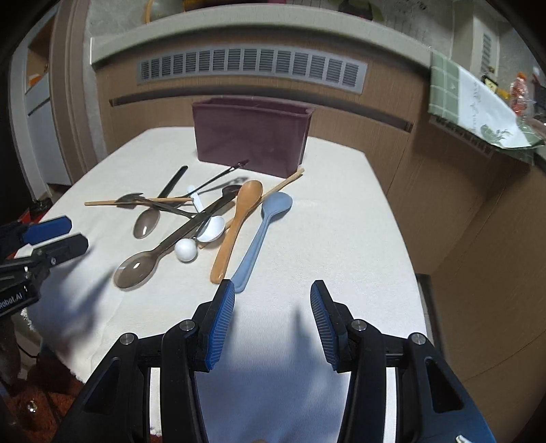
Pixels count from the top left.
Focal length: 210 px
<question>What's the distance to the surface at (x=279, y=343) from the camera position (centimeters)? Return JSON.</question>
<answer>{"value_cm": 14.7}</answer>
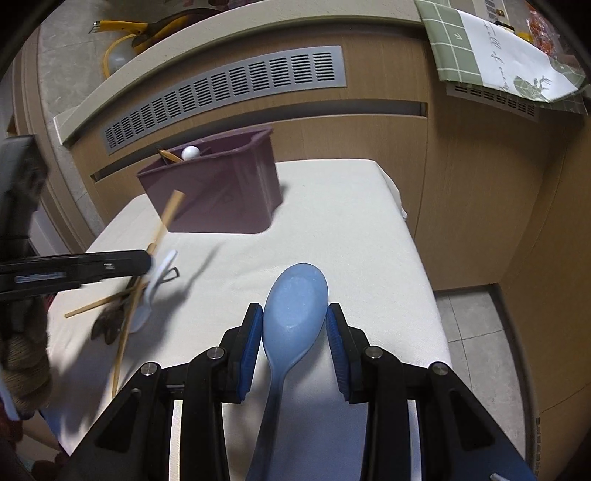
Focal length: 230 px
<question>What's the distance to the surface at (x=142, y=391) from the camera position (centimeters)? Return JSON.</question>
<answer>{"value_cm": 4.9}</answer>
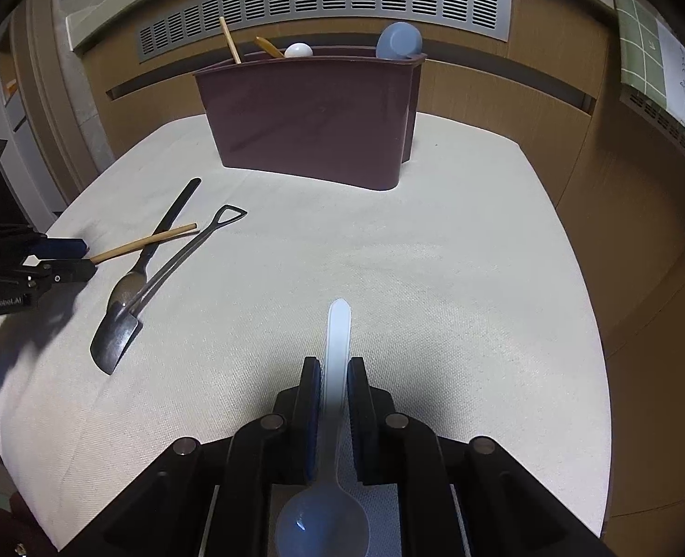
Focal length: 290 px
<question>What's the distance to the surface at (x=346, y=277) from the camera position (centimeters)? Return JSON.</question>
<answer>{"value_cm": 16.1}</answer>
